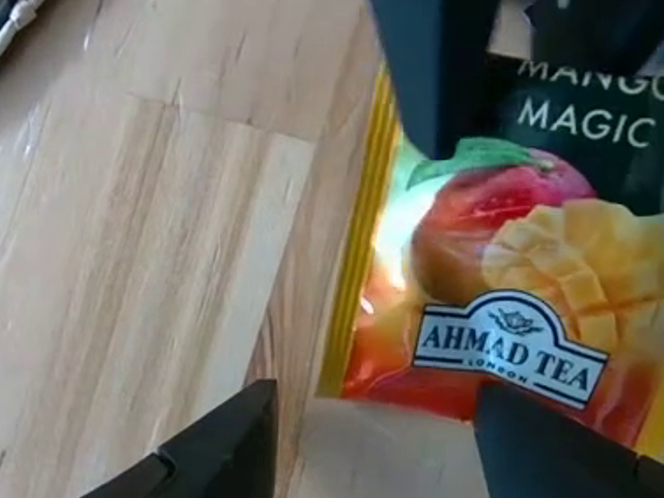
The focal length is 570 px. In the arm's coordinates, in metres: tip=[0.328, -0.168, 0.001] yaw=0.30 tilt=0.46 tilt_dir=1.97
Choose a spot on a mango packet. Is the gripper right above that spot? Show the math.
Mango packet: at (546, 254)
Where the gripper would land: (389, 411)
Gap right in the image ≈ 0.023 m
Gap up in the image ≈ 0.025 m
Image right, in the arm's axes = (cos(yaw), sin(yaw)) = (cos(0.30), sin(0.30)) = (0.955, 0.296)
Image up, in the arm's axes = (-sin(yaw), cos(yaw)) = (-0.296, 0.955)
Move = gap right × image right + gap up × image up = 0.023 × (0.955, 0.296) + 0.025 × (-0.296, 0.955) = (0.015, 0.031) m
Target = tip + move = (0.328, -0.168) + (0.015, 0.031) = (0.343, -0.137) m
Distance to move = √(0.015² + 0.031²) = 0.034 m
Lined up (within 0.02 m)? 0.034 ≥ 0.02, so no
